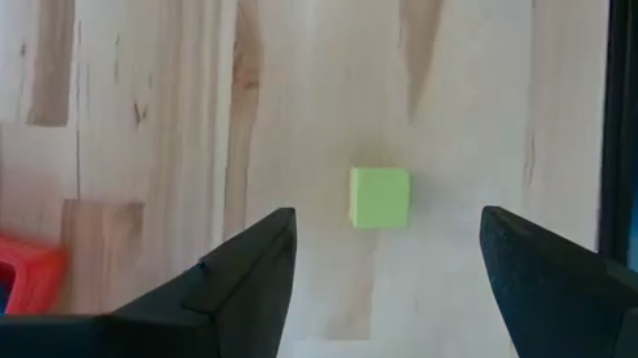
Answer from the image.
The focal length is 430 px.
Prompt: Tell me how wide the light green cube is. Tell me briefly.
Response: The width across the light green cube works out to 3.4cm.

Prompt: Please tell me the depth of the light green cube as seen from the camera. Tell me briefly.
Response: From the viewpoint of this photo, the light green cube is 25.0cm away.

